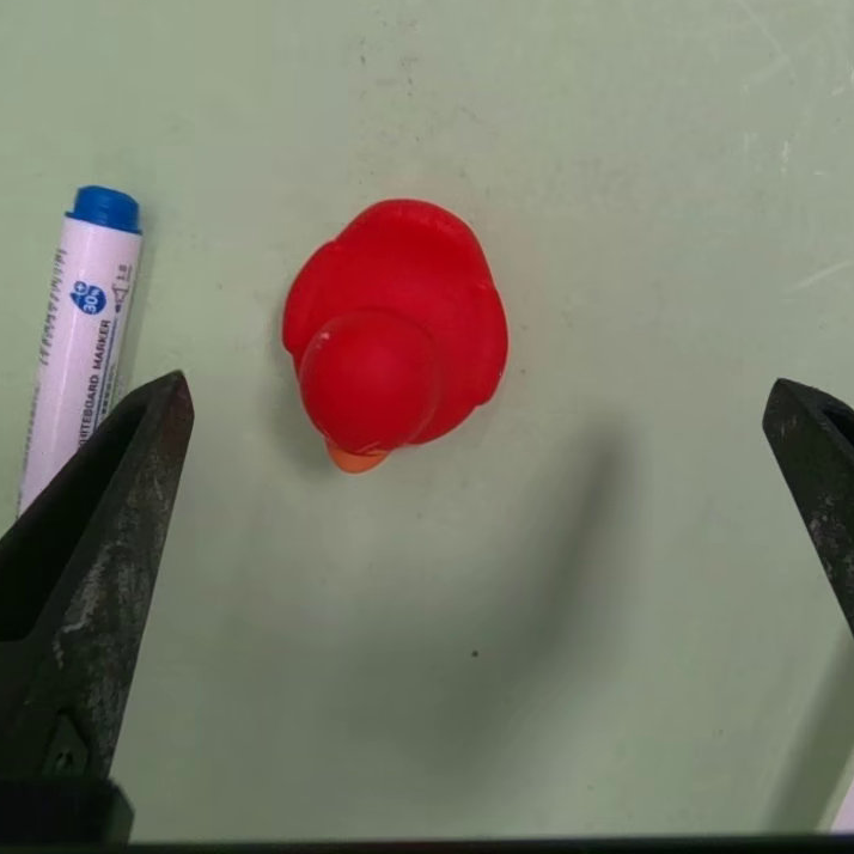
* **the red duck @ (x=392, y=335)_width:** 0.043 meters
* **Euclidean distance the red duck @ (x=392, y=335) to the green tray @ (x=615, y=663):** 0.097 meters
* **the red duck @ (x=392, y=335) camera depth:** 0.139 meters
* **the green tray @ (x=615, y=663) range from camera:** 0.180 meters
